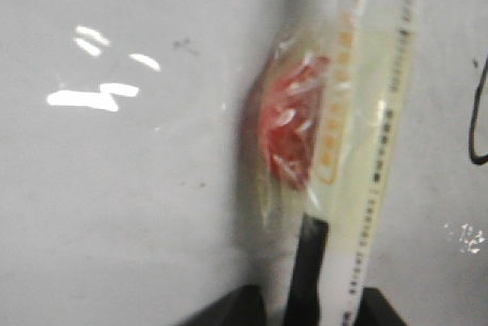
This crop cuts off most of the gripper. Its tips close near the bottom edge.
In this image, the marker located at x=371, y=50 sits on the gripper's right.
